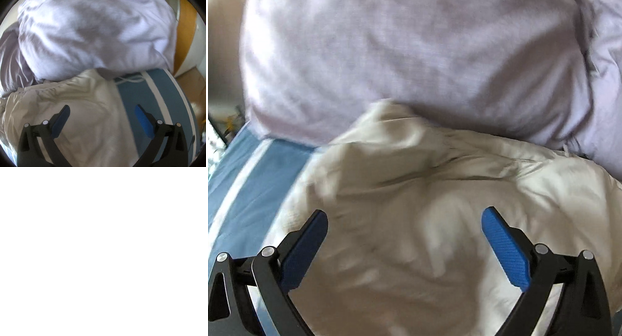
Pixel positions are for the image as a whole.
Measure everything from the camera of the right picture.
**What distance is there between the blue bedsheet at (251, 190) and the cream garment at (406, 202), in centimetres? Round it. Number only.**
24

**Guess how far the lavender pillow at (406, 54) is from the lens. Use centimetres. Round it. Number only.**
19

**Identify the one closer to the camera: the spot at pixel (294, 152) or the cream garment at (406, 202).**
cream garment at (406, 202)

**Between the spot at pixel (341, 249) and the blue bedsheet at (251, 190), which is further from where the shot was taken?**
blue bedsheet at (251, 190)

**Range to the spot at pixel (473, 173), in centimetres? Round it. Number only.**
22

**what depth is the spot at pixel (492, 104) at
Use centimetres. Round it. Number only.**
23

